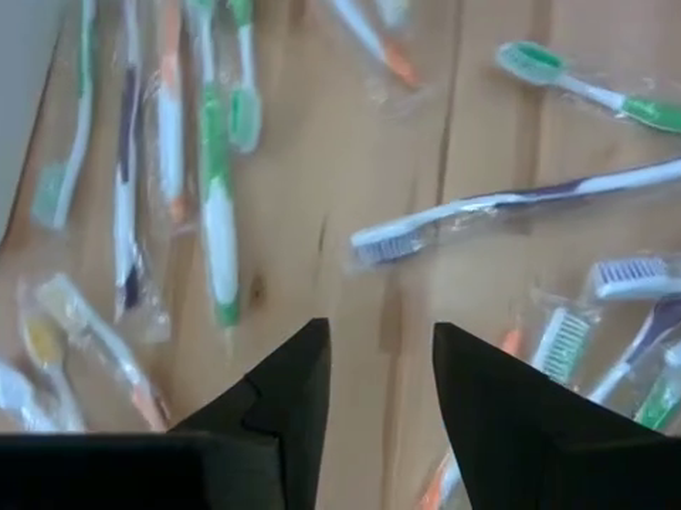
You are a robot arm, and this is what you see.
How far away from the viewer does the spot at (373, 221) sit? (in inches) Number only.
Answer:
8.7
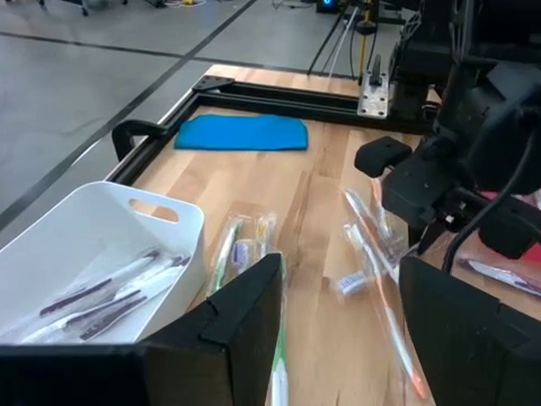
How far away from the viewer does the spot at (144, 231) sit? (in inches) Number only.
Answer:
16.2
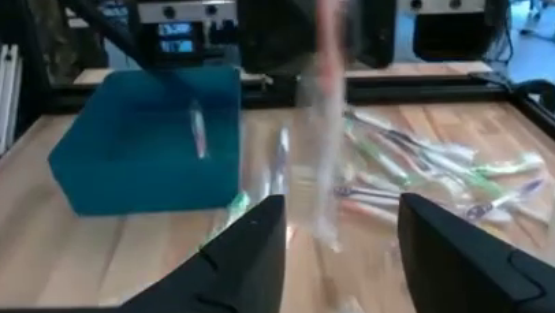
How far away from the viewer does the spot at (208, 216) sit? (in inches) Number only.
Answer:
18.1
